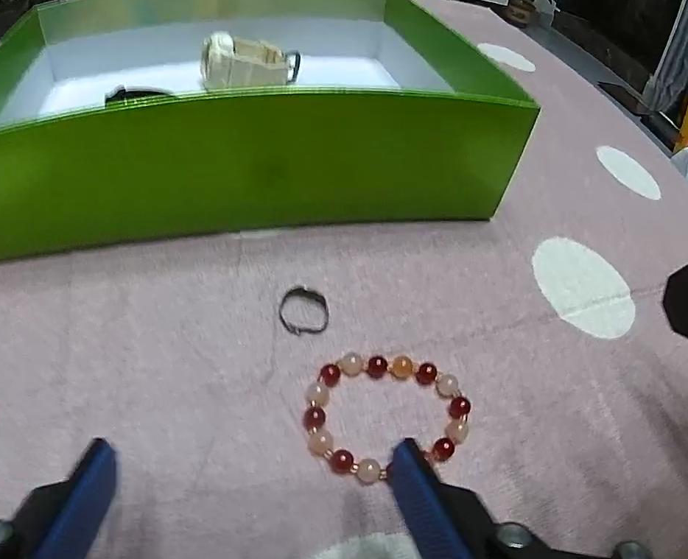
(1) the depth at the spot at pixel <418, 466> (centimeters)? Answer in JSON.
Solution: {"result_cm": 10.3}
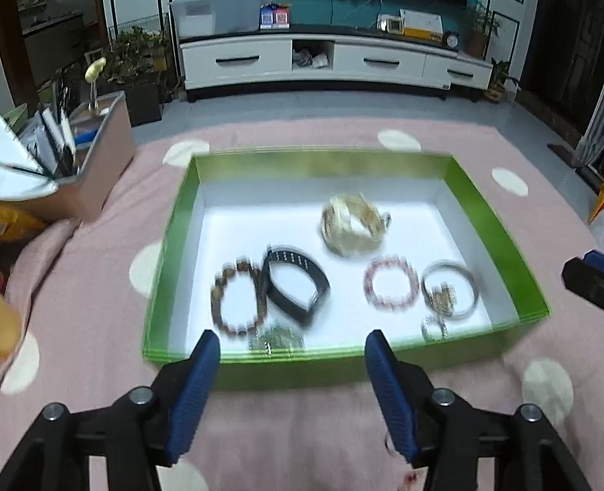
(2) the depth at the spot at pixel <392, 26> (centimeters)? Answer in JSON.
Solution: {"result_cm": 164.1}
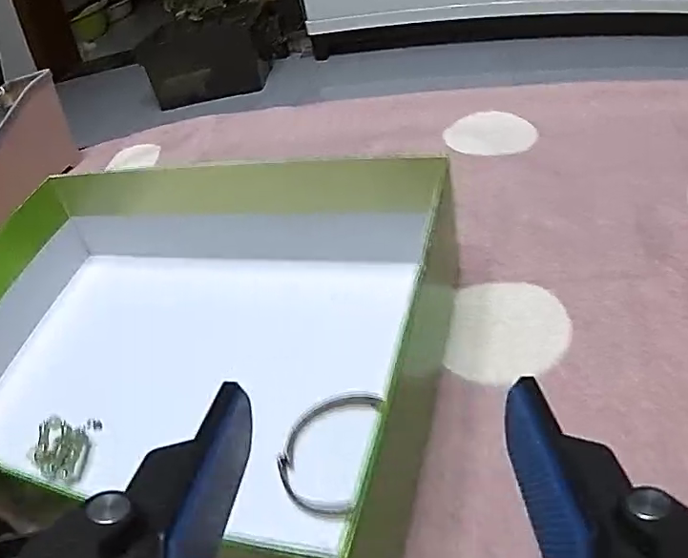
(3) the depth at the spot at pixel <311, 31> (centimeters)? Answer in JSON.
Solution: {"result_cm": 177.1}
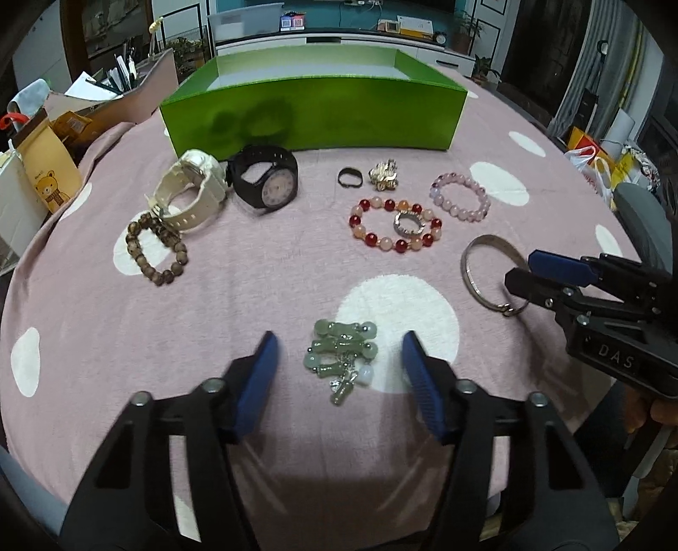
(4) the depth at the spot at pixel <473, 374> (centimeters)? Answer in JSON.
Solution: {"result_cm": 12.3}
